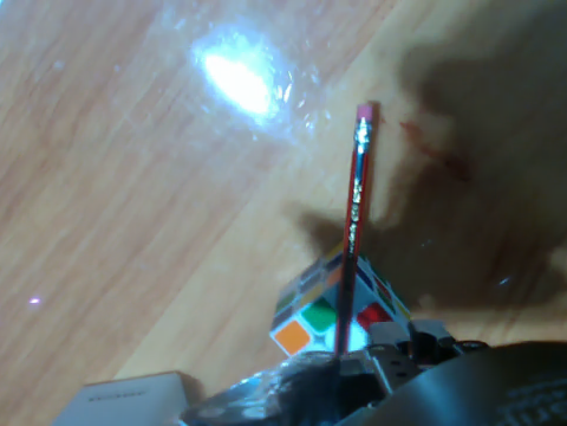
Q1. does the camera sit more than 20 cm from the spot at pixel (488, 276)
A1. yes

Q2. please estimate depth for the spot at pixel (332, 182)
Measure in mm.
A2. Roughly 303 mm from the viewpoint.

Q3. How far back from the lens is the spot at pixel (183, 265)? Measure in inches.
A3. Its depth is about 12.7 in.

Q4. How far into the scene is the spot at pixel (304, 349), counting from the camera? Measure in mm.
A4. 269 mm or so.

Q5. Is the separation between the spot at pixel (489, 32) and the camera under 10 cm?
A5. no

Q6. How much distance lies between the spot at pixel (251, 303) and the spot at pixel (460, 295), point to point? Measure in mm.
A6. About 126 mm apart.

